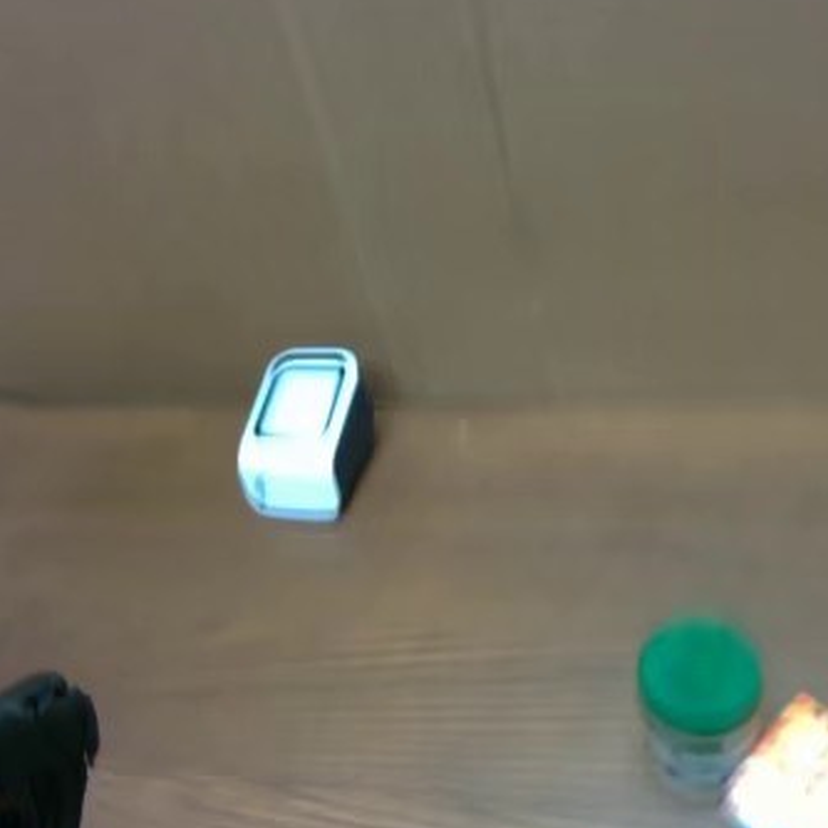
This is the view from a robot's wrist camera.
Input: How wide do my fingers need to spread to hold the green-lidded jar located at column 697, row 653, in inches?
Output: 2.3 in.
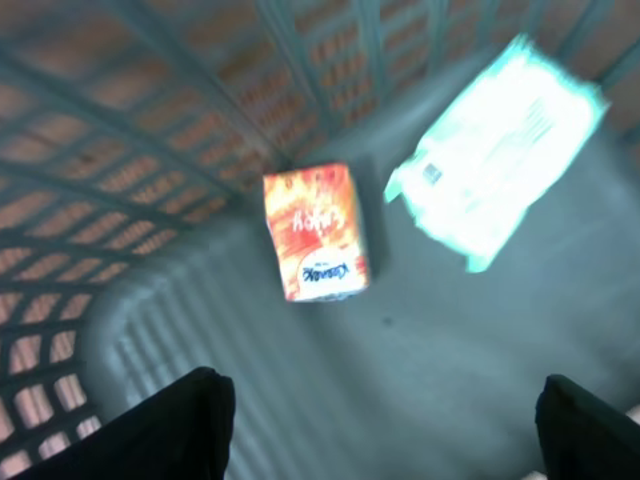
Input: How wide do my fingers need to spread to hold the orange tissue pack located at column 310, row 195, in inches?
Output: 2.0 in.
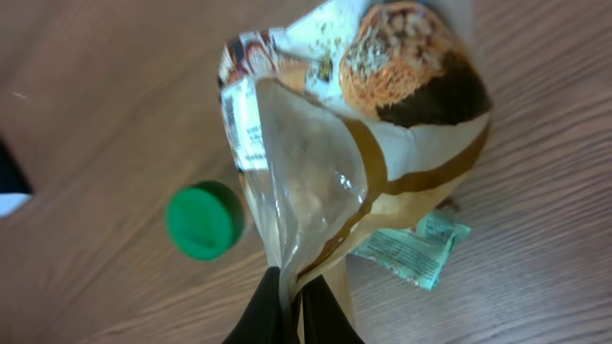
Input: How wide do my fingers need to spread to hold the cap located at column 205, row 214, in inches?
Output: 2.7 in.
